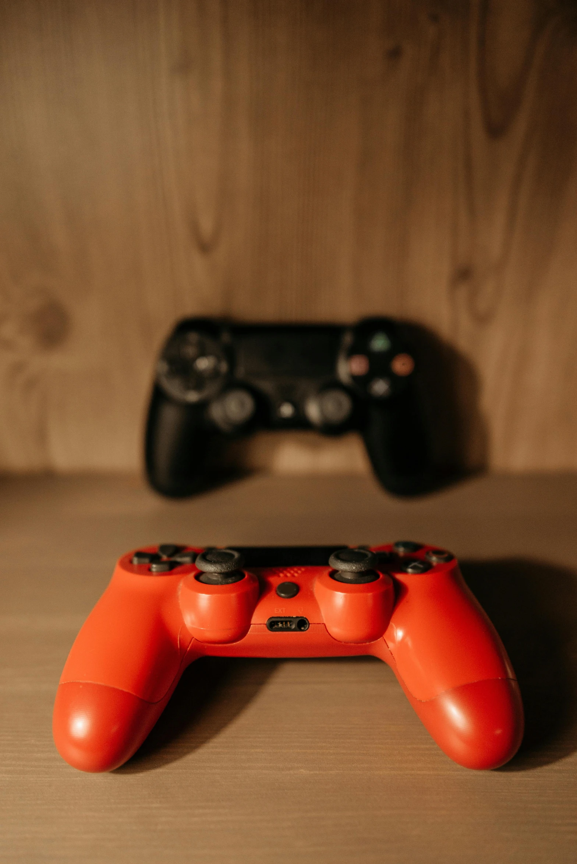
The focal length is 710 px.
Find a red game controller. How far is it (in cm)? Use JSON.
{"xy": [287, 624], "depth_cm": 23.9}
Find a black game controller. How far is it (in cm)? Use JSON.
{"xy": [283, 396], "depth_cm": 42.4}
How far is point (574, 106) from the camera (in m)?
0.431
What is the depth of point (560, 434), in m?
0.488
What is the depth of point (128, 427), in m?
0.484
